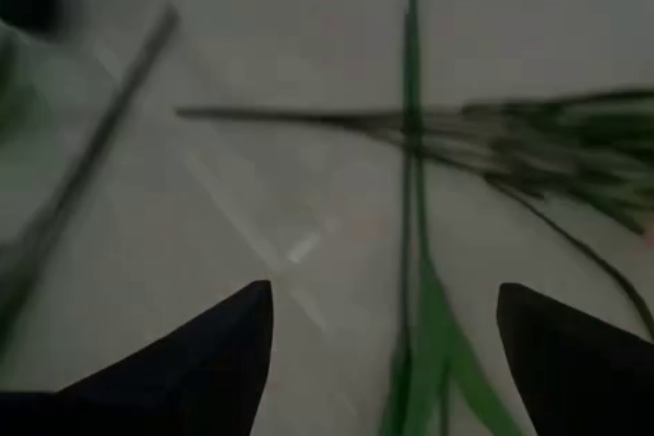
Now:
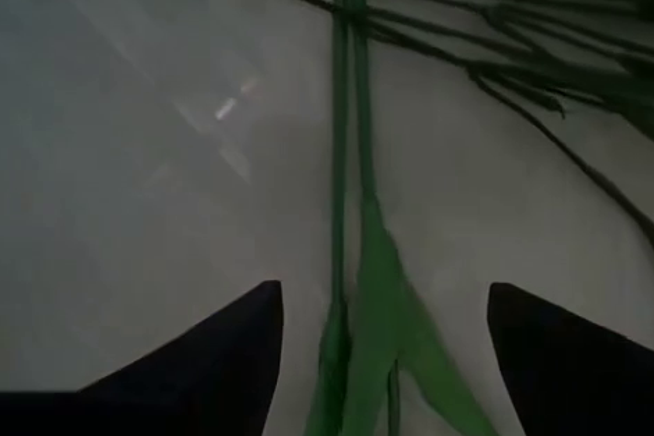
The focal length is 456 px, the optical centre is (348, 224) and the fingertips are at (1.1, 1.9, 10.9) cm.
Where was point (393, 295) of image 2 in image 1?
[442, 321]
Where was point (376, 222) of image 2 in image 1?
[431, 273]
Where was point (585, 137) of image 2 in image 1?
[564, 216]
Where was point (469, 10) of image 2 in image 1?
[482, 147]
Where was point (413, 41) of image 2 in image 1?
[449, 165]
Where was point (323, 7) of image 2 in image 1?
[397, 146]
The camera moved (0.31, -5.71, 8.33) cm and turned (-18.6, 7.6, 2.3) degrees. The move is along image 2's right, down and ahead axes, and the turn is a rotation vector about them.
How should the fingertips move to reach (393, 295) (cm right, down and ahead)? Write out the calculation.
In image 1: (442, 321)
Lens distortion: small
With the camera's turn undone = (442, 321) rotated by (18.6, -7.6, -2.3) degrees = (380, 168)
Parallax in y = 168 - 295 = -127 px
Pixels from centre = 168 - 224 = -56 px
Depth = (focal length × move down - pixels from centre × move ahead) / parallax = (456 × (-5.71) - (-56) × 8.33) / (-127) = (-2603.76 - (-466.48)) / (-127) = -2137.28 / (-127) = 16.8 cm
Right of the camera = (x - centre x) × depth / focal length = (393 - 348) × 16.8 / 456 = 1.7 cm
Down from the camera = (y - centre y) × depth / focal length = (295 - 224) × 16.8 / 456 = 2.6 cm
Offset = (right, down, depth) - fingertips = (1.7, 2.6, 16.8) - (1.1, 1.9, 10.9) = (0.6, 0.7, 5.9) cm
Is that point where the fingertips would close? no
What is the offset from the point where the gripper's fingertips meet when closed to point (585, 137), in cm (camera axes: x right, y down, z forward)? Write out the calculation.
In image 1: (564, 216)
Lens distortion: small
With the camera's turn undone = (564, 216) rotated by (18.6, -7.6, -2.3) degrees = (501, 58)
Parallax in x = 501 - 585 = -84 px
Pixels from centre = 501 - 348 = 153 px
Depth = (focal length × move right - pixels from centre × move ahead) / parallax = (456 × 0.31 - 153 × 8.33) / (-84) = (141.36 - 1274.49) / (-84) = -1133.13 / (-84) = 13.5 cm
Right of the camera = (x - centre x) × depth / focal length = (585 - 348) × 13.5 / 456 = 7.0 cm
Down from the camera = (y - centre y) × depth / focal length = (137 - 224) × 13.5 / 456 = -2.6 cm
Offset = (right, down, depth) - fingertips = (7.0, -2.6, 13.5) - (1.1, 1.9, 10.9) = (5.9, -4.5, 2.6) cm
Is that point where the fingertips would close? no
